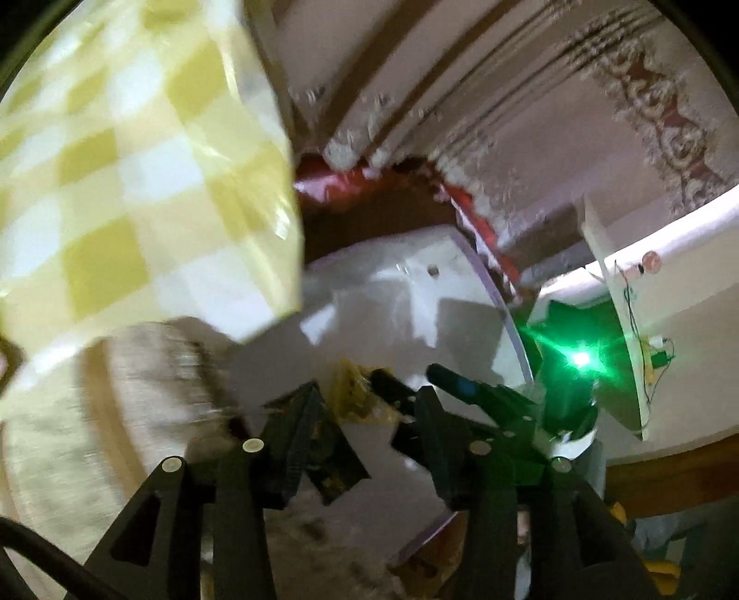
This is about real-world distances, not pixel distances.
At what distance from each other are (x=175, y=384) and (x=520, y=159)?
59.47 inches

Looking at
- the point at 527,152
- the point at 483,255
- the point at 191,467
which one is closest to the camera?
the point at 191,467

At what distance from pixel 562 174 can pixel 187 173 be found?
56.41 inches

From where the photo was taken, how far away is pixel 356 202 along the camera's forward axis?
1220mm

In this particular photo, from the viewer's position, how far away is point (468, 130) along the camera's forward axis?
116.2 centimetres

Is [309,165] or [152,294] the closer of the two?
[152,294]

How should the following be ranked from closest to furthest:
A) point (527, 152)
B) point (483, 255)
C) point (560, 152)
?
1. point (560, 152)
2. point (527, 152)
3. point (483, 255)

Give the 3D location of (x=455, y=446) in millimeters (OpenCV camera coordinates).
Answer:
(27, 38, 76)

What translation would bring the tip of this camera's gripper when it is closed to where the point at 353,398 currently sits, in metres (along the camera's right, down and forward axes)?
(-0.012, 0.053, 0.174)

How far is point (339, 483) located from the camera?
0.267 metres

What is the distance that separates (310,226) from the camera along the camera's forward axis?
1071mm

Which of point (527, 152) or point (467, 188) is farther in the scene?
point (467, 188)

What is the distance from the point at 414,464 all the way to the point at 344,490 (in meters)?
0.106

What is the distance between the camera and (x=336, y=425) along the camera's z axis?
11.42 inches

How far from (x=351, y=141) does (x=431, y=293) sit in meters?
0.724

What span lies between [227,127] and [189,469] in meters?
0.202

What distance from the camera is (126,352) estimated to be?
83mm

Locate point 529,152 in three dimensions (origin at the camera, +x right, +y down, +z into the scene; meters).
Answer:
(0.782, -0.791, 1.016)

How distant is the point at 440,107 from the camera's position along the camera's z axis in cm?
85.3

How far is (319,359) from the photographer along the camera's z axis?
315 mm

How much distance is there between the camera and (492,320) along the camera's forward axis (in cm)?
36.0

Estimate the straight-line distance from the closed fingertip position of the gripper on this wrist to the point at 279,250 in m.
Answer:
0.104

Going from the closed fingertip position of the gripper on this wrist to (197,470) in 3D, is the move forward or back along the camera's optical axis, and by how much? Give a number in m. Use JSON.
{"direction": "back", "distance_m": 0.065}

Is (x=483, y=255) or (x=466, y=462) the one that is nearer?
(x=466, y=462)

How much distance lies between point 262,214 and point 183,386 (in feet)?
0.400

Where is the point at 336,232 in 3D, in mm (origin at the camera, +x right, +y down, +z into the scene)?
(-116, -347, 1118)

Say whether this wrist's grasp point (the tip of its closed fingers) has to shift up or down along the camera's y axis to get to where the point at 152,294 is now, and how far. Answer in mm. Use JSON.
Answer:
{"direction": "up", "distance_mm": 48}
